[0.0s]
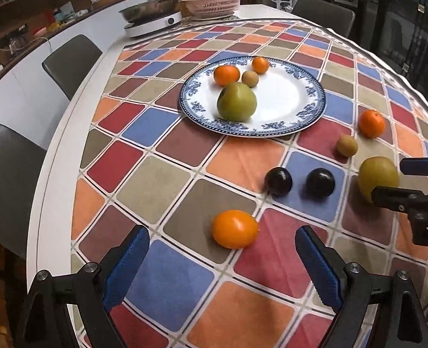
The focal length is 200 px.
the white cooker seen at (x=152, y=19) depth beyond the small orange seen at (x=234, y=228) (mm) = 406
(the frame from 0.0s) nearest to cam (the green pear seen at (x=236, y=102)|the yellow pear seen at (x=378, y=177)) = yellow pear
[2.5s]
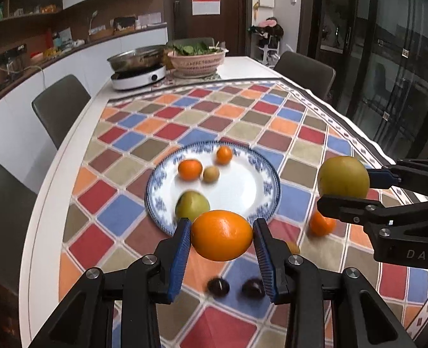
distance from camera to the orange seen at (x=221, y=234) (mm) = 99
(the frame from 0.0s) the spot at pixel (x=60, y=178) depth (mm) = 239
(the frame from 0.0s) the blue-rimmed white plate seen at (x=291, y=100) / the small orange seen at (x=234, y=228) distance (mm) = 206
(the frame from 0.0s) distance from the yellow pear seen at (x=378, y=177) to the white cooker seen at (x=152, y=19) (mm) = 821
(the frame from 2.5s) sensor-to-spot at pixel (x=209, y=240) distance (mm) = 98
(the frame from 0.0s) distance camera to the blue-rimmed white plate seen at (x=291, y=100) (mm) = 252
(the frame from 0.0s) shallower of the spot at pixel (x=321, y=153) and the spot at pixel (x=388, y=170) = spot at pixel (x=388, y=170)
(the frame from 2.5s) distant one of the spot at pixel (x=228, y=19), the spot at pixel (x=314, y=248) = spot at pixel (x=228, y=19)
